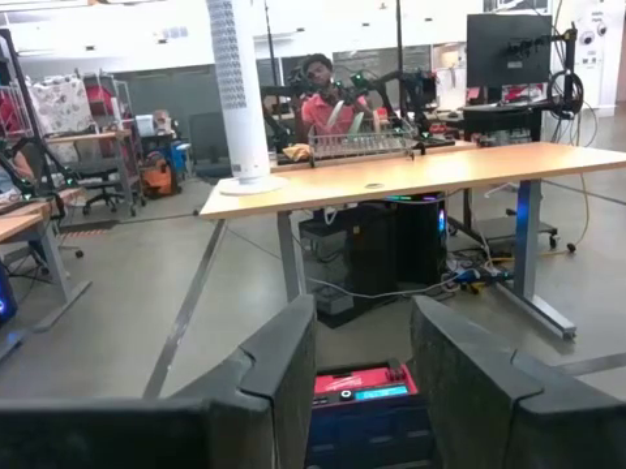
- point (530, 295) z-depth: 216 cm
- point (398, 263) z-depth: 252 cm
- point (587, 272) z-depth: 245 cm
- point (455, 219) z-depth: 323 cm
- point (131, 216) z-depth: 510 cm
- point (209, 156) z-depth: 466 cm
